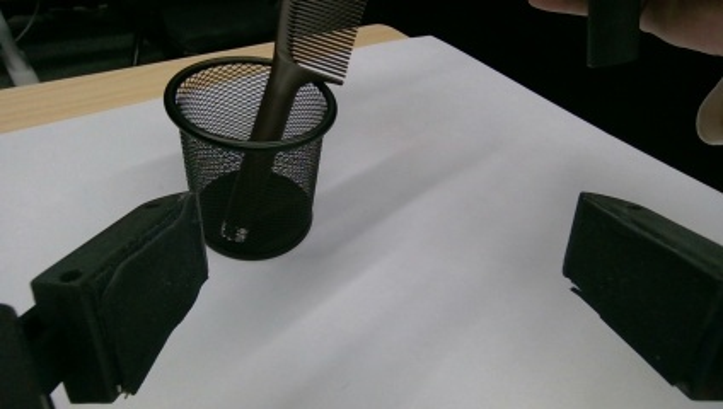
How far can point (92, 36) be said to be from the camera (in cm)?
150.9

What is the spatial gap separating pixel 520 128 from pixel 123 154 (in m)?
0.405

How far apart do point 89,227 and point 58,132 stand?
10.8 centimetres

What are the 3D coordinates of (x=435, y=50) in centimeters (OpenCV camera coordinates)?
(11.0, -22.9, 54.7)

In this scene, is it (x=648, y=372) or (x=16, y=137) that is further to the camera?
(x=16, y=137)

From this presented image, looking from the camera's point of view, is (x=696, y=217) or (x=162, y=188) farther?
(x=696, y=217)

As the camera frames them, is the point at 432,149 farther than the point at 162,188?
Yes

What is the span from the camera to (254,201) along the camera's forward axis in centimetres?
20.6

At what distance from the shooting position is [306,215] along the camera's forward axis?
0.249 metres

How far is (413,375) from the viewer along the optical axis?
21.3 cm

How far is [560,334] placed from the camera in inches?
9.92

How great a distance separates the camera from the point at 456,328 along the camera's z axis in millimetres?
239

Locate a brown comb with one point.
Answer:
(319,40)

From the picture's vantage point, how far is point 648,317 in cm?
7.0

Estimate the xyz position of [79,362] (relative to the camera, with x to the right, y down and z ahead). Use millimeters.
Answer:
(-44, 25, 57)

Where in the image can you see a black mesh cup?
[248, 171]

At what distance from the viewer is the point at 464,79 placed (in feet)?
1.639

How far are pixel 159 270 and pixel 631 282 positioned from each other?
0.304ft

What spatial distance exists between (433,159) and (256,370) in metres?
0.246
